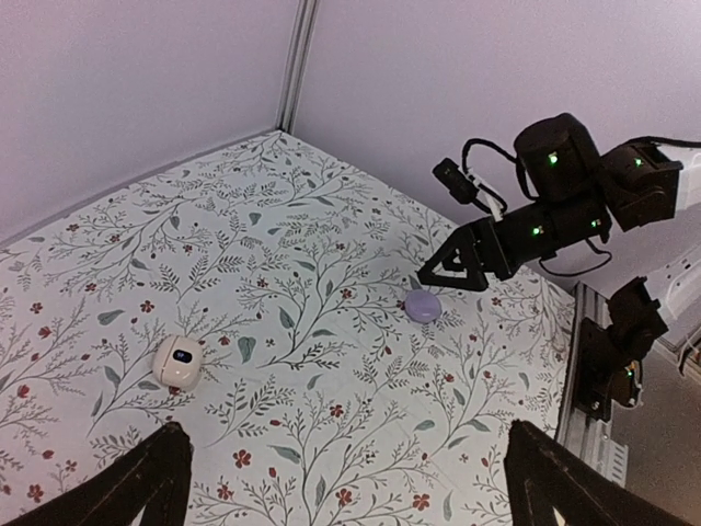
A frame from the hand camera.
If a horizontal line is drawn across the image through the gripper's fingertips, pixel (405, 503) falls below it.
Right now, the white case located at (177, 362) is 277 millimeters from the gripper tips.
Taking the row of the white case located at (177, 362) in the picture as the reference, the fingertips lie below it.
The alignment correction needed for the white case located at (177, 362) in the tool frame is 159 millimeters left and 137 millimeters down.
